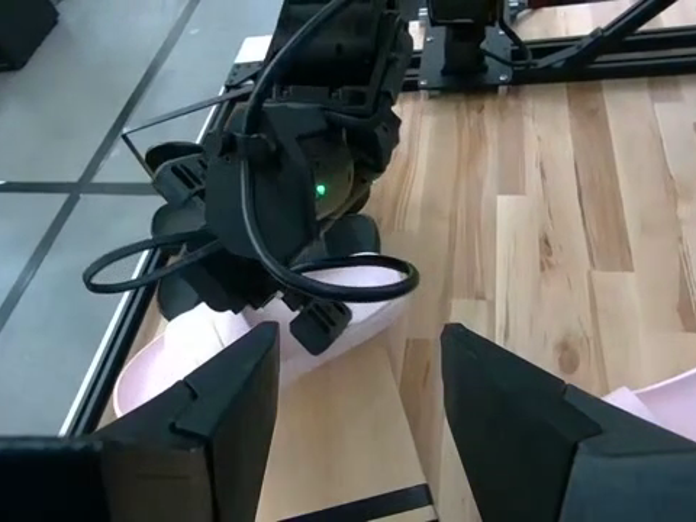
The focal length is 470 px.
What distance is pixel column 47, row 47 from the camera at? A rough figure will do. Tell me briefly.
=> Its depth is about 302 cm.
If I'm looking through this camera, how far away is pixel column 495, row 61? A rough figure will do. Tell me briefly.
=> Close to 69 cm.
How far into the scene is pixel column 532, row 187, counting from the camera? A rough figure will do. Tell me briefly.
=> It's 58 cm away.
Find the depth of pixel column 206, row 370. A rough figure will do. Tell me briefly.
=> That's 8 cm.
